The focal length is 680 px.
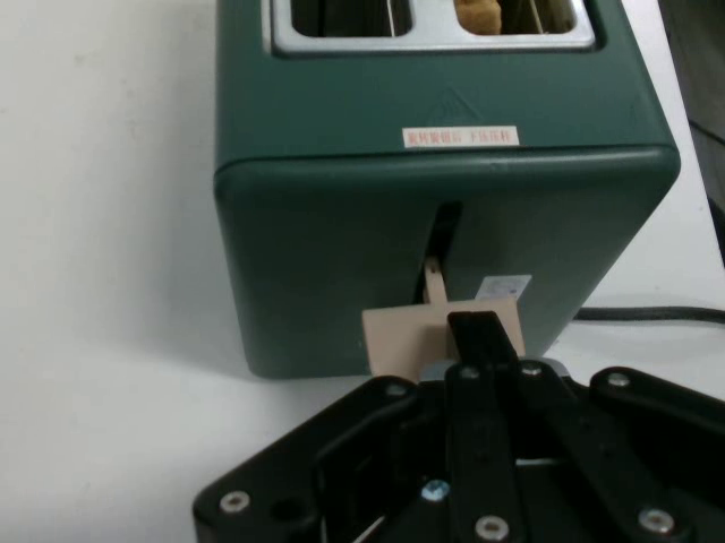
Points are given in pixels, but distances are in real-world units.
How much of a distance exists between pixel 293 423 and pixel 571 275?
0.139 meters

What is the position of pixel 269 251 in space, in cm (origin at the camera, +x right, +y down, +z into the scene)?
(-2.7, -0.5, 19.7)

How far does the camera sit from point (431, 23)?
19.7 centimetres

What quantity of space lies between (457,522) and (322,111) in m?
0.117

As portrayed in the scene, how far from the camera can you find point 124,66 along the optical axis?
15.32 inches

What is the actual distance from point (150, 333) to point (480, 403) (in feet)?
0.720

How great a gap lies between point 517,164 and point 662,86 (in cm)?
28.3

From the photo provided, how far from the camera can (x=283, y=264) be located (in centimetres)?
20.5

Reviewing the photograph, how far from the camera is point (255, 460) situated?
0.120 metres

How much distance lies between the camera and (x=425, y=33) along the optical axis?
0.194 metres

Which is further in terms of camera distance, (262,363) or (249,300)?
(262,363)

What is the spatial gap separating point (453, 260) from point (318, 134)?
6.3 cm

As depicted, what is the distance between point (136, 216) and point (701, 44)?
3.953 feet

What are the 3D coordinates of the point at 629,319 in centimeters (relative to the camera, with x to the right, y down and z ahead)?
(12.9, 2.4, 33.4)

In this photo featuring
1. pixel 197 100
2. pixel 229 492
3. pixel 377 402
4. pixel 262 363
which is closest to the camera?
pixel 229 492

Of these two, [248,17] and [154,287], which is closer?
[248,17]

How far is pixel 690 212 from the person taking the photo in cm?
36.9

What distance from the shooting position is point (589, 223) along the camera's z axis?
19.9cm

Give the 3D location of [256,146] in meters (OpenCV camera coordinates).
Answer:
(-0.027, -0.031, 0.173)

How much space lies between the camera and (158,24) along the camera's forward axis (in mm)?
406

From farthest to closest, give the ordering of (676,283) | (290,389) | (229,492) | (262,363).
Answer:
(676,283), (290,389), (262,363), (229,492)

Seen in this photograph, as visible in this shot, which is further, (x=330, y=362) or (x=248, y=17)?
(x=330, y=362)

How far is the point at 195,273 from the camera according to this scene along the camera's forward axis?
331 millimetres
